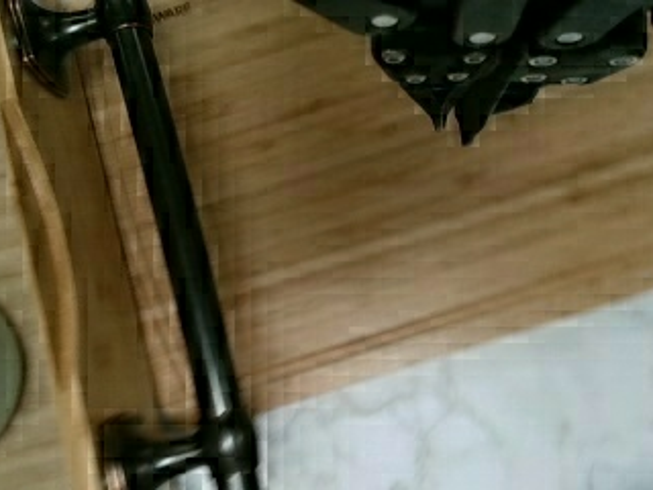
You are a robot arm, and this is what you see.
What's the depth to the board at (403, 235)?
about 0.394 m
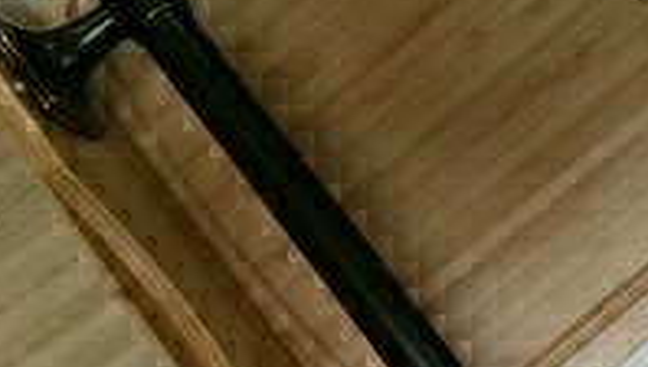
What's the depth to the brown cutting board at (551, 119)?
about 0.438 m
